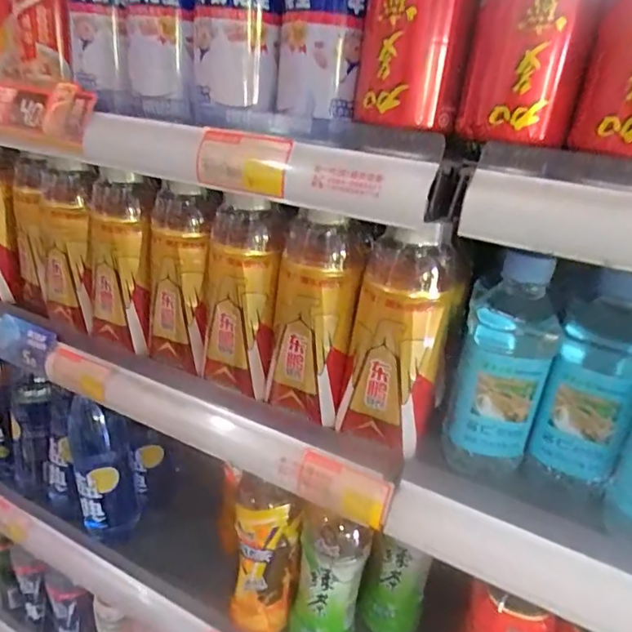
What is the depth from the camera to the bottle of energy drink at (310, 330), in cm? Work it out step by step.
Edge pixels: (332, 213), (294, 411)
Real size across the view ~ 15.7 cm
Apparent size = sqrt((332 - 294)**2 + (411 - 213)**2) = 202 px
Focal length ~ 520 px
Distance = focal length * real size / apparent size = 520 * 15.7 / 202 = 40.4 cm
